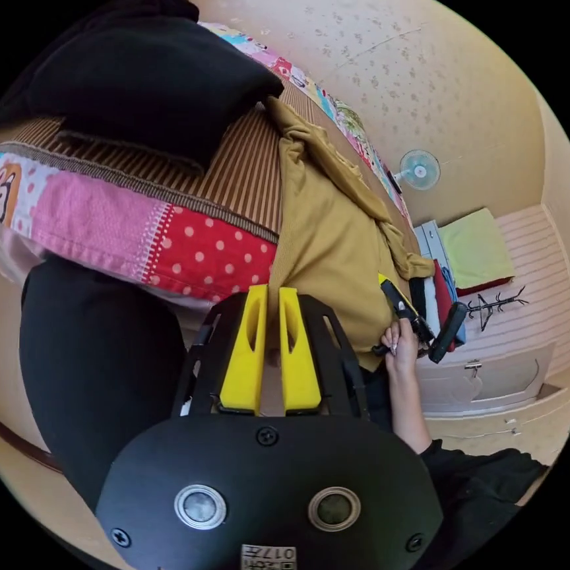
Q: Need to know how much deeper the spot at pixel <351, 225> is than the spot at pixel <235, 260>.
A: Estimated 7.7 inches.
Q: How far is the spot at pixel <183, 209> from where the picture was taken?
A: Close to 6.2 inches.
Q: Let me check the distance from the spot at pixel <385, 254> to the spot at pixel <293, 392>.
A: It comes to 23.2 inches.
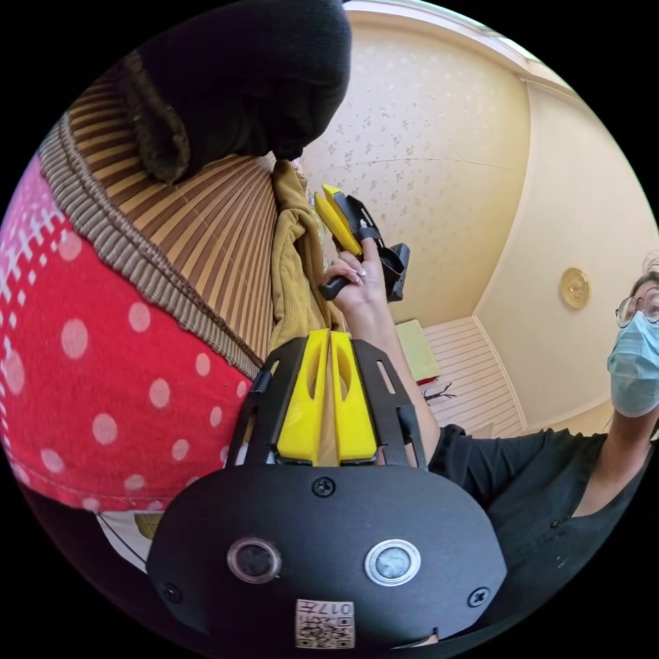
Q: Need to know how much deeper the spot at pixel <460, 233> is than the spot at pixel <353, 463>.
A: Estimated 69.7 inches.
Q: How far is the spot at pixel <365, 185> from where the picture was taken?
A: Close to 55.6 inches.
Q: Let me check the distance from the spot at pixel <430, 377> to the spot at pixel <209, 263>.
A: It comes to 116.8 inches.
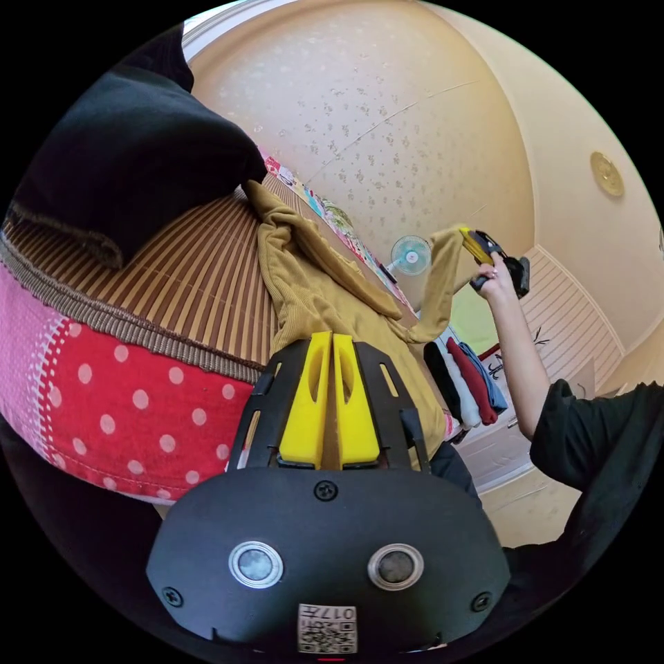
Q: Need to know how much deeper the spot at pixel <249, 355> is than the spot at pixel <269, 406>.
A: Estimated 2.2 inches.
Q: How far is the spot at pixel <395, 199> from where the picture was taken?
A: Close to 60.1 inches.
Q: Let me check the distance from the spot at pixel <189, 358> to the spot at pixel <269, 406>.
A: It comes to 2.3 inches.
